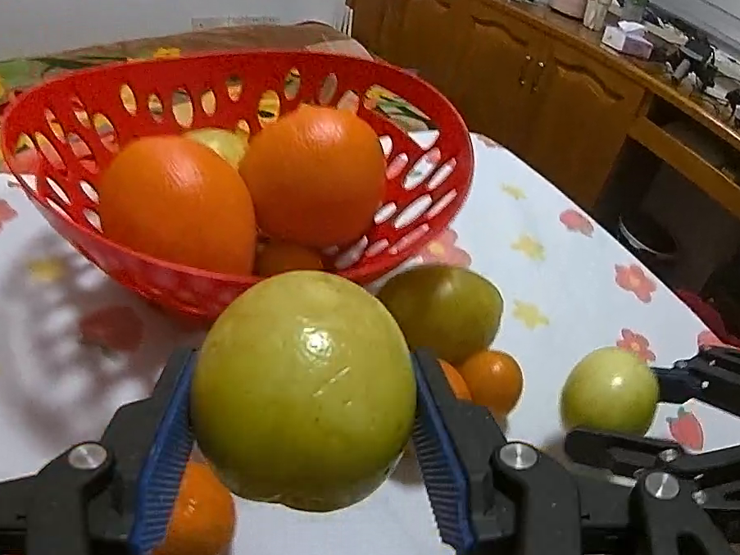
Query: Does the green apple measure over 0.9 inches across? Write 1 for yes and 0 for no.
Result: 1
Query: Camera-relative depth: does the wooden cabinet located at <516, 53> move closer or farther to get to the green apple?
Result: closer
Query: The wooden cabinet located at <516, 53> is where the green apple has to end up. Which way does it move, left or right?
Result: right
